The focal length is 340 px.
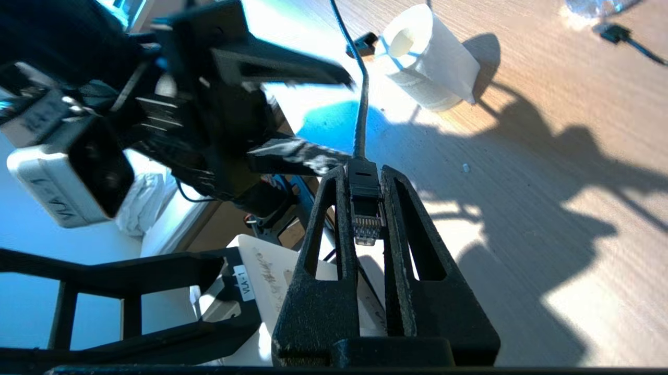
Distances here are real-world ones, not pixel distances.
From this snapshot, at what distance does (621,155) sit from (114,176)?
0.370 meters

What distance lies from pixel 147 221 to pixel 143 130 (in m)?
1.847

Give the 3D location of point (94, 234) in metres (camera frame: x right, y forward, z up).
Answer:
(-1.210, 1.697, -0.235)

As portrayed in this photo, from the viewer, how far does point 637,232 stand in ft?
0.861

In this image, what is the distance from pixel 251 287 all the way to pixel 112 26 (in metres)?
0.218

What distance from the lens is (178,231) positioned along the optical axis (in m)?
1.544

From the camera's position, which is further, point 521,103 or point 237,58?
point 521,103

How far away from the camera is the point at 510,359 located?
0.293m

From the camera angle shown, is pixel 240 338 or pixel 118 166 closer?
pixel 118 166

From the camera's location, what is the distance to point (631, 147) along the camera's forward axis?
0.924 ft

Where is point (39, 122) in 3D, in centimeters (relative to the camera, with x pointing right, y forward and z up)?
(-12.9, 14.8, 2.8)

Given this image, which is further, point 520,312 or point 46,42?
point 520,312

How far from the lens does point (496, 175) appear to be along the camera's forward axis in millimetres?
352

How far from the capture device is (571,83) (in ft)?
1.081

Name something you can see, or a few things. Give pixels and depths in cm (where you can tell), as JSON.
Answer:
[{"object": "ethernet cable", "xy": [364, 200]}, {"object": "table", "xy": [548, 172], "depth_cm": 31.9}]

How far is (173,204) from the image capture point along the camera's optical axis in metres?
1.629

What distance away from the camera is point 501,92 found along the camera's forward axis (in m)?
0.375

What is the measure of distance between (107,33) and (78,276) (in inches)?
7.65
